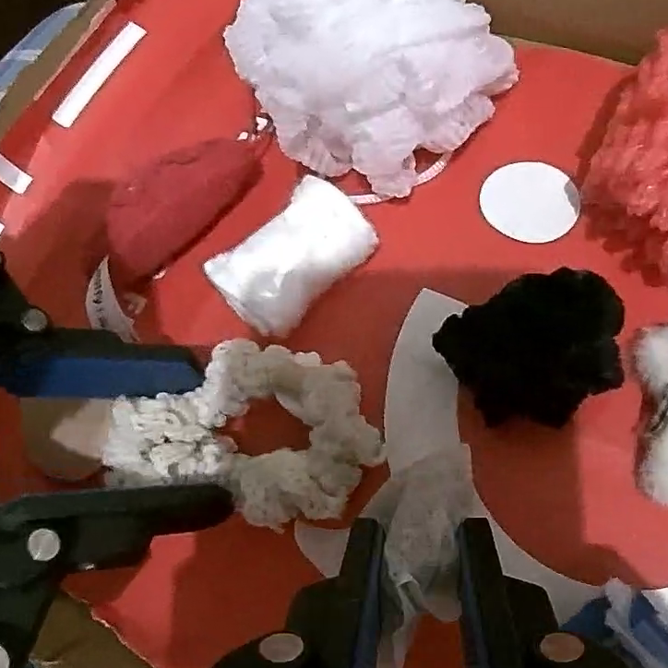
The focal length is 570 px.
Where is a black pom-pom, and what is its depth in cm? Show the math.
Pixel: (530, 351)
Edges: (473, 394), (617, 295)
Apparent size = sqrt((617 - 473)^2 + (394 - 295)^2) = 175 px
Real size ≈ 4.2 cm
Depth = focal length * real size / apparent size = 570 * 4.2 / 175 = 13.7 cm
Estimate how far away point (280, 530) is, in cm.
14.9
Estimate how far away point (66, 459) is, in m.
0.170
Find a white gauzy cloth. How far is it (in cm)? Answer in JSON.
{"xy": [365, 51], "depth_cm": 13.2}
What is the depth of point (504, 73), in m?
0.166
